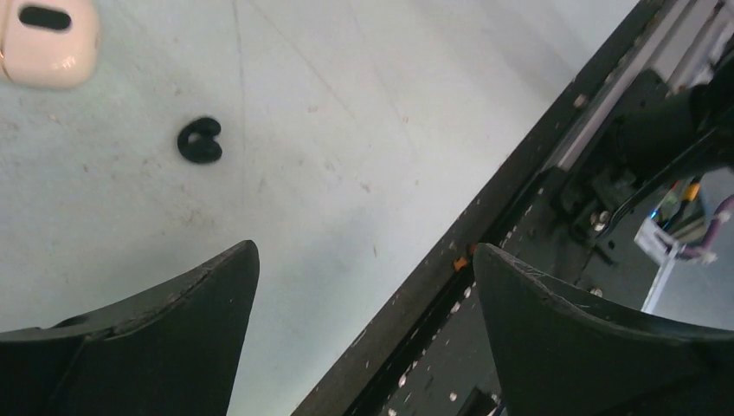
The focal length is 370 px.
Question: How far sideways must you move the gripper to be aligned with the beige case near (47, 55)?
Answer: left: 0.146 metres

Question: Along the approach axis only, how far from the fingertips to the beige case?
Answer: around 0.082 metres

